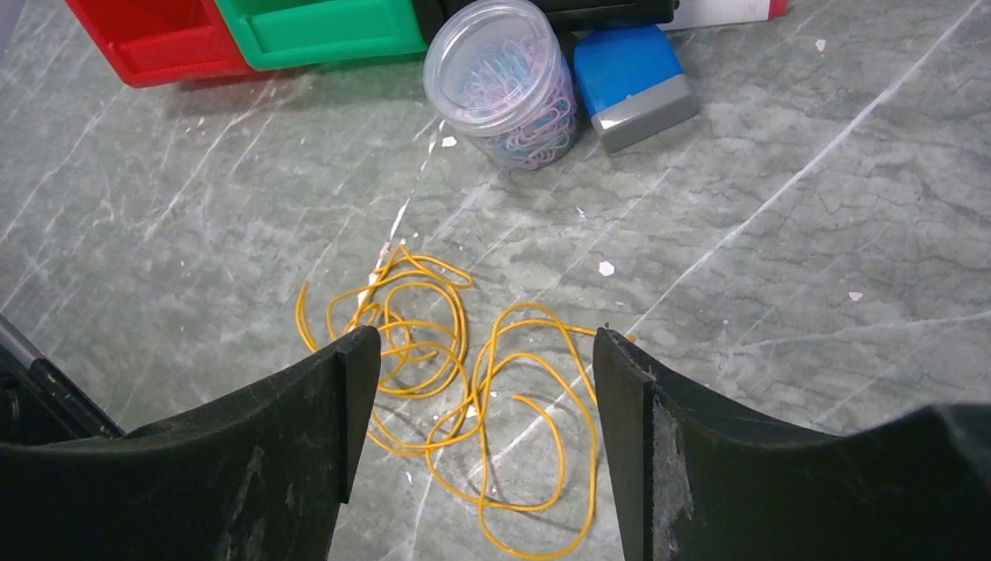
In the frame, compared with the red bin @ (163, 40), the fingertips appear lower.
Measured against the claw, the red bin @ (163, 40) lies left.
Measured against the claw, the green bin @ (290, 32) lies left.
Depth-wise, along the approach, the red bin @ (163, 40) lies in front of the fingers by 233 millimeters.
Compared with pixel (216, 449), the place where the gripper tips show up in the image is higher.
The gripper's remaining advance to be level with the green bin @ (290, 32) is 200 millimeters.
